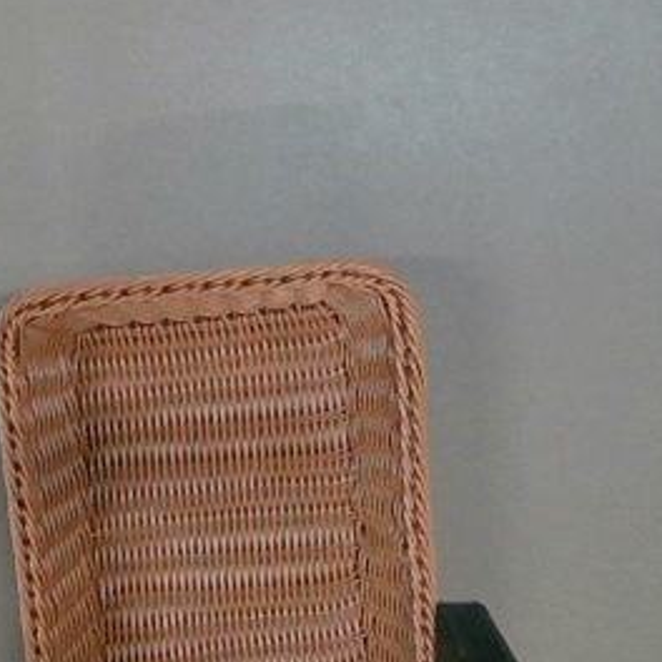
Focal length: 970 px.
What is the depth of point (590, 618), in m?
0.622
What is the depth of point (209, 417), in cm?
61.1
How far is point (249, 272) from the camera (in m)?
0.554
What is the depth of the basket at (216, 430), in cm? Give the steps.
Real span ≈ 24.0 cm
Edge pixels: (19, 568), (429, 536)
Span in pixels = √((429 - 19)² + (568 - 536)²) = 411 px
Depth = focal length · real span / span in pixels = 970 · 24.0 / 411 = 56.6 cm
